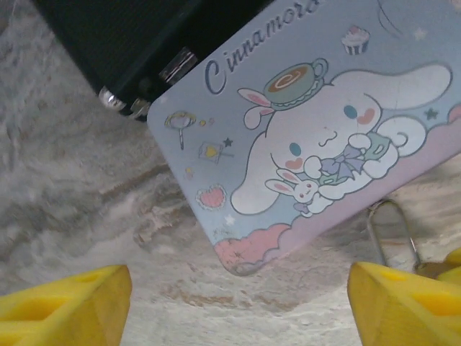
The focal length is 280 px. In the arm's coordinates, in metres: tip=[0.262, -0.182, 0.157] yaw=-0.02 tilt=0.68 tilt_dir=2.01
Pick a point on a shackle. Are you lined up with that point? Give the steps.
Shackle: pixel (392, 227)
Going straight down, the gripper lands at: (278, 254)
Error right in the picture ≈ 0.068 m
Error up in the picture ≈ 0.012 m
Picture right, in the arm's axes = (cos(yaw), sin(yaw)) = (cos(-0.02), sin(-0.02)) = (1.000, -0.020)
Picture up, in the arm's axes = (-sin(yaw), cos(yaw)) = (0.020, 1.000)
Move = error right × picture right + error up × picture up = 0.068 × (1.000, -0.020) + 0.012 × (0.020, 1.000) = (0.068, 0.011) m
Target = tip + move = (0.262, -0.182) + (0.068, 0.011) = (0.330, -0.171) m
Distance to move = √(0.068² + 0.011²) = 0.069 m
Lined up (within 0.02 m)? 0.069 ≥ 0.02, so no
